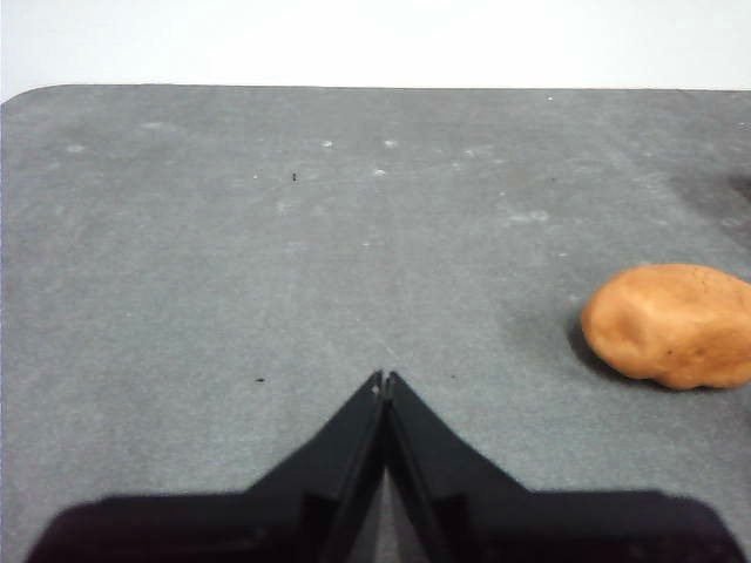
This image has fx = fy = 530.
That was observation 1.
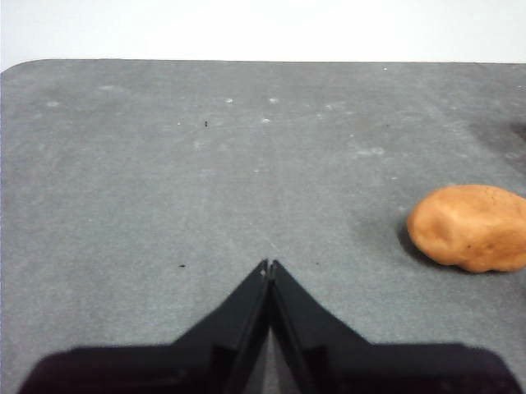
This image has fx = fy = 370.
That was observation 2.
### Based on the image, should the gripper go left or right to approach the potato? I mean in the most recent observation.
right

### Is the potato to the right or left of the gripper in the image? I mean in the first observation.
right

